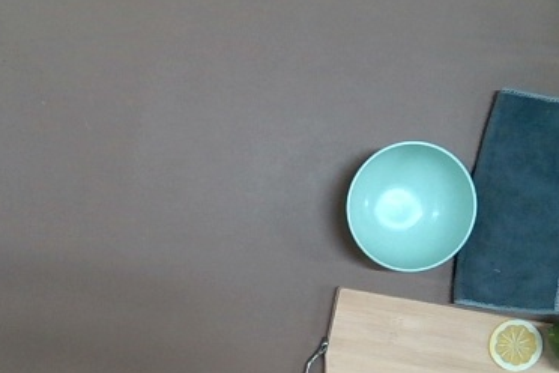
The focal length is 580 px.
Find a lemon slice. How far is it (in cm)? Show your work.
Location: (517, 340)
Endpoints: (497, 363), (534, 326)
Size in pixels = √((534 - 497)² + (363 - 326)²) = 52 px
Physical size ≈ 5.7 cm
Distance from the camera = focal length · physical size / size in pixels = 580 · 5.7 / 52 = 63.6 cm
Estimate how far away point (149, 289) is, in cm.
65.9
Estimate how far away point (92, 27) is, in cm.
63.5
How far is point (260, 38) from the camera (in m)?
0.631
